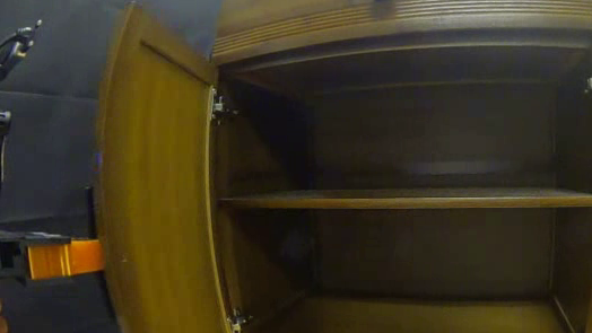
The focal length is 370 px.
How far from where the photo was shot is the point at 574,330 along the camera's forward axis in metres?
0.392

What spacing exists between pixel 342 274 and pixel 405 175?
0.970ft

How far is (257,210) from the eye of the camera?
624 millimetres

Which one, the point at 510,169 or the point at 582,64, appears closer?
the point at 582,64

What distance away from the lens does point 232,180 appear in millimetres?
560

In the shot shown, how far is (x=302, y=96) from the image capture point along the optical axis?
758mm

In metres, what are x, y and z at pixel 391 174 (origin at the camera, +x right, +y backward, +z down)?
(0.198, -0.736, 0.018)

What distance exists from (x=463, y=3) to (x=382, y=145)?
41.0 centimetres

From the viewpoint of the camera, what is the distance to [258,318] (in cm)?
59.1

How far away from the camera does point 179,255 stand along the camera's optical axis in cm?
44.4

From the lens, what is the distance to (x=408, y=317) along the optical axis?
0.625 metres

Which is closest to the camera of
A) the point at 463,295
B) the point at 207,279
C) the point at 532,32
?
the point at 532,32

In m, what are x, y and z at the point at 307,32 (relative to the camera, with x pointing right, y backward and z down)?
(0.002, -0.451, -0.198)

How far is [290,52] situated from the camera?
0.472 metres

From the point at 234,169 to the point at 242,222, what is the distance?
0.095 meters

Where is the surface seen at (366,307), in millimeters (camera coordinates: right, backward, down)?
(133, -699, 335)

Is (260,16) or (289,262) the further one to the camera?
(289,262)

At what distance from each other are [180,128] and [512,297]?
2.450 ft

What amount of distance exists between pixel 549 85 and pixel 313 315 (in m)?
0.710

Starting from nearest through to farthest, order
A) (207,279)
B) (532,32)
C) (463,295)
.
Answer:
(532,32) → (207,279) → (463,295)

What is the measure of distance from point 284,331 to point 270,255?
6.23 inches

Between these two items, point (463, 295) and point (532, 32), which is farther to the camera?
point (463, 295)

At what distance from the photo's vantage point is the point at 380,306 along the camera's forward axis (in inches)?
27.45
